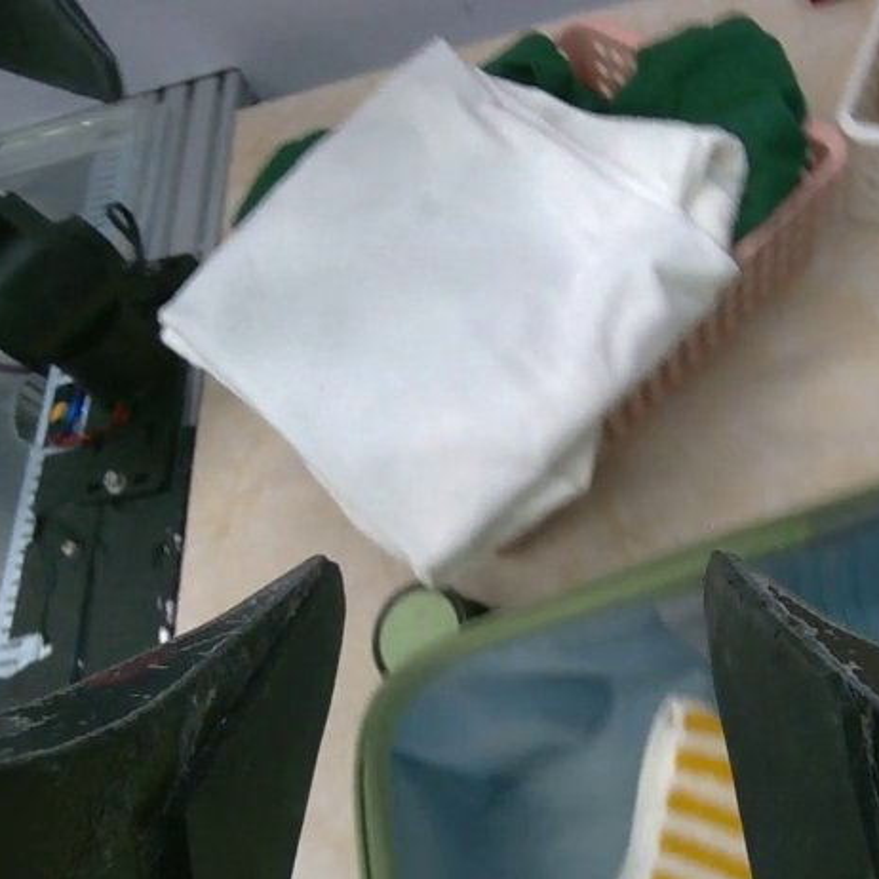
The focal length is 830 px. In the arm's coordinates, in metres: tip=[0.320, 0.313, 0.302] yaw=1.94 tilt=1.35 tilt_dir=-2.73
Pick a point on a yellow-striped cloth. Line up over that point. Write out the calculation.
Yellow-striped cloth: at (689, 876)
Where the gripper would land: (644, 766)
Gap right in the image ~ 0.019 m
Gap up in the image ~ -0.047 m
Image right, in the arm's axes = (cos(yaw), sin(yaw)) = (cos(1.94), sin(1.94)) = (-0.361, 0.933)
Image up, in the arm's axes = (-sin(yaw), cos(yaw)) = (-0.933, -0.361)
Move = gap right * image right + gap up * image up = 0.019 * (-0.361, 0.933) + (-0.047) * (-0.933, -0.361) = (0.037, 0.035) m
Goal = tip + move = (0.320, 0.313) + (0.037, 0.035) = (0.357, 0.348) m
Length of the move = sqrt(0.037**2 + 0.035**2) = 0.051 m
Lined up before the move (within 0.02 m)? 0.051 >= 0.02, so no
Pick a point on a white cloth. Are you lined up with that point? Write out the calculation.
White cloth: at (476, 267)
Where the gripper would land: (644, 766)
Gap right in the image ~ -0.061 m
Gap up in the image ~ 0.220 m
Image right, in the arm's axes = (cos(yaw), sin(yaw)) = (cos(1.94), sin(1.94)) = (-0.361, 0.933)
Image up, in the arm's axes = (-sin(yaw), cos(yaw)) = (-0.933, -0.361)
Move = gap right * image right + gap up * image up = -0.061 * (-0.361, 0.933) + 0.220 * (-0.933, -0.361) = (-0.183, -0.136) m
Goal = tip + move = (0.320, 0.313) + (-0.183, -0.136) = (0.137, 0.177) m
Length of the move = sqrt((-0.183)**2 + (-0.136)**2) = 0.228 m
Lined up (within 0.02 m)? 0.228 >= 0.02, so no
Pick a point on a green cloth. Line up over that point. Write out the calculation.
Green cloth: at (716, 80)
Where the gripper would land: (644, 766)
Gap right in the image ~ 0.067 m
Gap up in the image ~ 0.341 m
Image right, in the arm's axes = (cos(yaw), sin(yaw)) = (cos(1.94), sin(1.94)) = (-0.361, 0.933)
Image up, in the arm's axes = (-sin(yaw), cos(yaw)) = (-0.933, -0.361)
Move = gap right * image right + gap up * image up = 0.067 * (-0.361, 0.933) + 0.341 * (-0.933, -0.361) = (-0.342, -0.061) m
Goal = tip + move = (0.320, 0.313) + (-0.342, -0.061) = (-0.022, 0.252) m
Length of the move = sqrt((-0.342)**2 + (-0.061)**2) = 0.347 m
Lined up before the move (within 0.02 m)? 0.347 >= 0.02, so no
